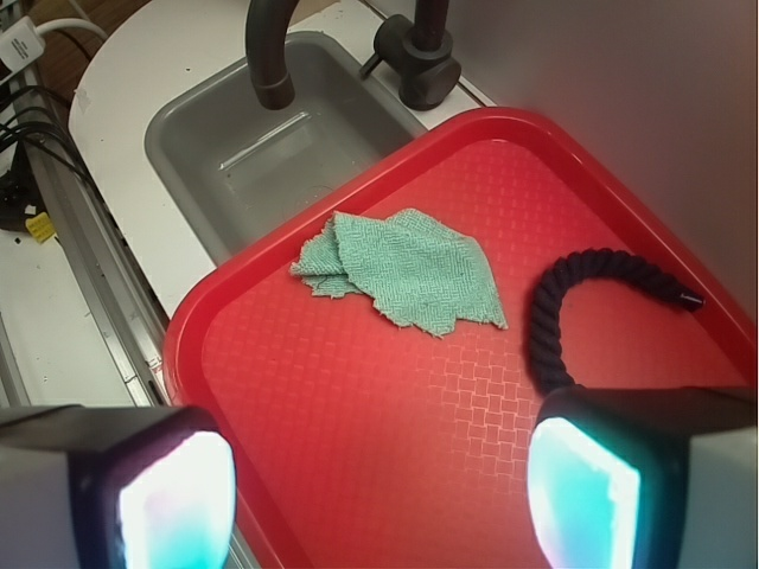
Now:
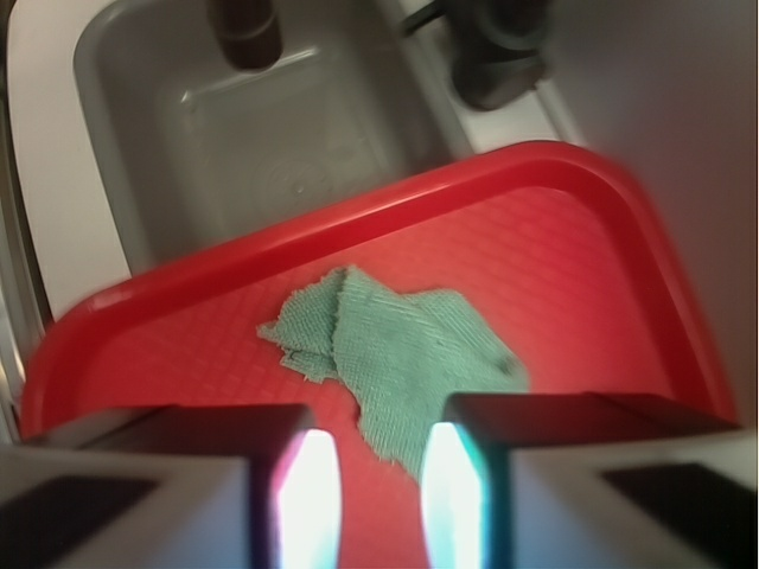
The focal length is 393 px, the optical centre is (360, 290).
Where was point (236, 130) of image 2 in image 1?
[266, 173]
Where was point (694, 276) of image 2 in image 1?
[607, 160]
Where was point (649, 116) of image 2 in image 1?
[535, 73]
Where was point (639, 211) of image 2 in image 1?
[552, 133]
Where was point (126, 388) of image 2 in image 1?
[232, 344]
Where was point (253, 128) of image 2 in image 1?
[277, 168]
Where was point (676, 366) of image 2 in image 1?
[623, 226]
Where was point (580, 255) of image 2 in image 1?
[523, 174]
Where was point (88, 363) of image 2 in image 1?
[201, 334]
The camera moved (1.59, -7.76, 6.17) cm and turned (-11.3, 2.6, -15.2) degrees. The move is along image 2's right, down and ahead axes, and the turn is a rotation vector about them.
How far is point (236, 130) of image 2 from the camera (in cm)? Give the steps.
Match in image 1: (266, 173)
Lens distortion: small
Corrected for the turn = (266, 173) rotated by (11.3, -2.6, 15.2) degrees = (286, 55)
Shift in y = 55 − 130 = -75 px
Pixels from centre = 55 − 290 = -235 px
Depth = (focal length × move down − pixels from centre × move ahead) / shift = (393 × (-7.76) − (-235) × 6.17) / (-75) = (-3049.68 − (-1449.95)) / (-75) = -1599.73 / (-75) = 21.3 cm
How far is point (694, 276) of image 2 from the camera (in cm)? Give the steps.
Match in image 1: (607, 160)
Lens distortion: too large to triangulate
Estimated depth ≈ 16.3 cm
